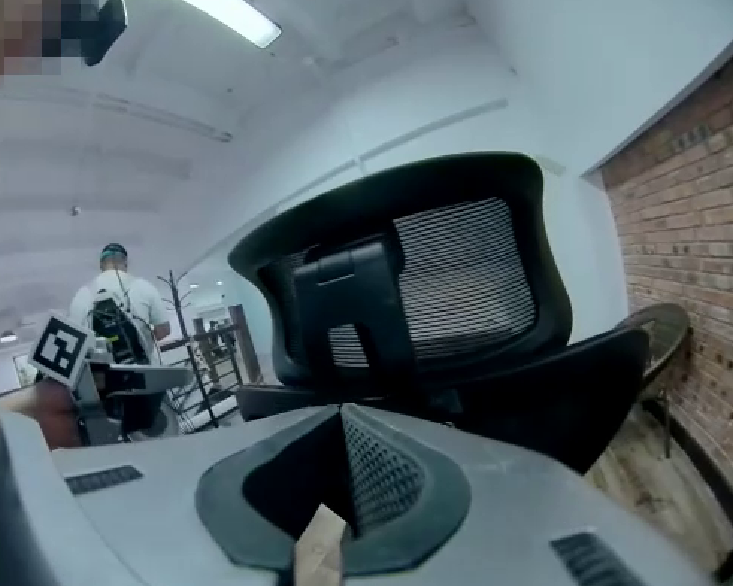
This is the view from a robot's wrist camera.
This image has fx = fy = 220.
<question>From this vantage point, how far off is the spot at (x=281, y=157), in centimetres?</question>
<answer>Roughly 203.8 centimetres.</answer>
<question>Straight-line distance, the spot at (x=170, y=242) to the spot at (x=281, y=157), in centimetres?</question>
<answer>Roughly 310.0 centimetres.</answer>
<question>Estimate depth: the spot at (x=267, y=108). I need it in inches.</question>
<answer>Roughly 79.1 inches.</answer>
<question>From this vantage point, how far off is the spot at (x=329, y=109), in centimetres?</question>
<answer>Roughly 175.7 centimetres.</answer>
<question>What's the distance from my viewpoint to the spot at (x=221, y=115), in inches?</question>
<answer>Roughly 75.8 inches.</answer>
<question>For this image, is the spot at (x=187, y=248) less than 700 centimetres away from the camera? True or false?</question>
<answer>True.</answer>
